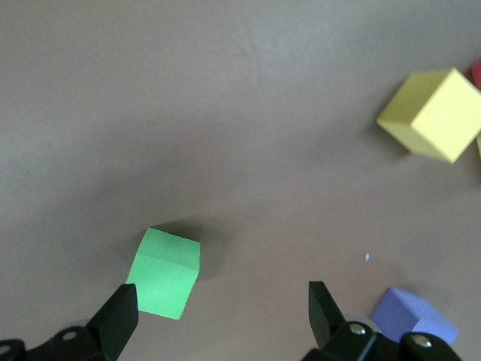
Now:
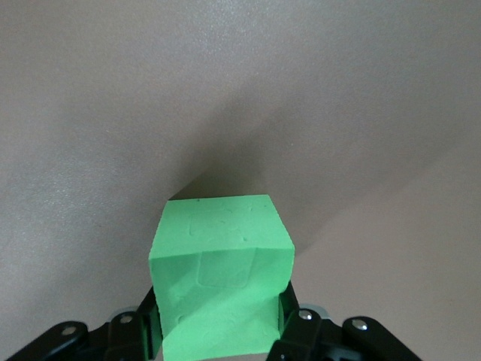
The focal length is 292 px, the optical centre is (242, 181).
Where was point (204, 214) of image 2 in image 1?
[165, 242]
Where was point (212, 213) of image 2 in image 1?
[169, 243]
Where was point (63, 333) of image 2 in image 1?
on the gripper
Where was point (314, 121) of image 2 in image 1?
[235, 218]
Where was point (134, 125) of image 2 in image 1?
[150, 186]
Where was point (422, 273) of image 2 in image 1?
[265, 316]
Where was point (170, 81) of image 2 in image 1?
[176, 175]
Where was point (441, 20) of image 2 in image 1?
[305, 198]
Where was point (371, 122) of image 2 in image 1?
[261, 229]
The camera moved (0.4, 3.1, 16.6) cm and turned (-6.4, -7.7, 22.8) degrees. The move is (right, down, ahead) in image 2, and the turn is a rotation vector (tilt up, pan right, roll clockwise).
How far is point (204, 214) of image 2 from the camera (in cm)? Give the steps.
Same point in image 1: (165, 242)
Lens distortion: small
Corrected for the turn = (165, 242) rotated by (6.4, 7.7, -22.8) degrees = (228, 225)
Disparity in x = 228 - 204 = 24 px
Pixels from centre = 228 - 242 = -14 px
Depth = (focal length · move right - pixels from centre · move ahead) / disparity = (292 · 0.4 - (-14) · 16.6) / 24 = (116.8 - (-232.4)) / 24 = 349.2 / 24 = 14.5 cm
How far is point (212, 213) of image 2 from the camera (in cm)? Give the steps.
Same point in image 1: (169, 243)
Lens distortion: small
Corrected for the turn = (169, 243) rotated by (6.4, 7.7, -22.8) degrees = (232, 224)
Disparity in x = 232 - 212 = 20 px
Pixels from centre = 232 - 242 = -10 px
Depth = (focal length · move right - pixels from centre · move ahead) / disparity = (292 · 0.4 - (-10) · 16.6) / 20 = (116.8 - (-166)) / 20 = 282.8 / 20 = 14.1 cm
